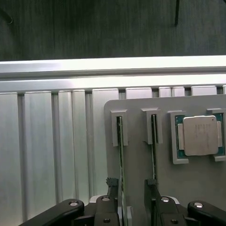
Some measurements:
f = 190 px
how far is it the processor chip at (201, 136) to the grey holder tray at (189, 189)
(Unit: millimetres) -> Roughly 64 mm in a straight line.
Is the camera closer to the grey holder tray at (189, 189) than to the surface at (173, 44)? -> yes
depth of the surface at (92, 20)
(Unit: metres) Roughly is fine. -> Somewhere near 1.07 m.
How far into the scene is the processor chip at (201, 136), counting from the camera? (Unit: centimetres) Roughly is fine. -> The processor chip at (201, 136) sits about 20 cm away.
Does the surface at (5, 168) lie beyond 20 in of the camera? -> no
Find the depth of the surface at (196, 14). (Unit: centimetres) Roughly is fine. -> Approximately 108 cm.
